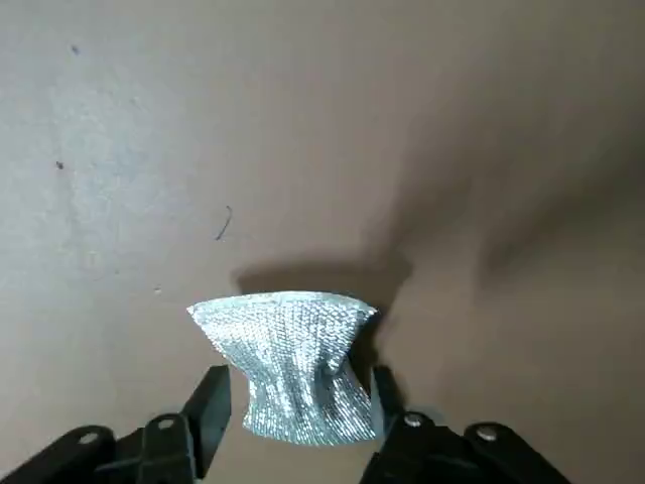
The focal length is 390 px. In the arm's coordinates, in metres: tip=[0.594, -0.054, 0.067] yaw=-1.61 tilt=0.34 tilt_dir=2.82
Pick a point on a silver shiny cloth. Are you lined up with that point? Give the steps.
Silver shiny cloth: at (289, 338)
Spot straight below the gripper: (313, 324)
Error right in the picture ≈ -0.012 m
Error up in the picture ≈ -0.008 m
Picture right, in the arm's axes = (cos(yaw), sin(yaw)) = (cos(-1.61), sin(-1.61)) = (-0.039, -0.999)
Picture up, in the arm's axes = (-sin(yaw), cos(yaw)) = (0.999, -0.039)
Move = error right × picture right + error up × picture up = -0.012 × (-0.039, -0.999) + (-0.008) × (0.999, -0.039) = (-0.008, 0.012) m
New position = tip + move = (0.594, -0.054) + (-0.008, 0.012) = (0.586, -0.042) m
Length of the move = √((-0.008)² + 0.012²) = 0.014 m
Lined up (within 0.02 m)? 0.014 < 0.02, so yes
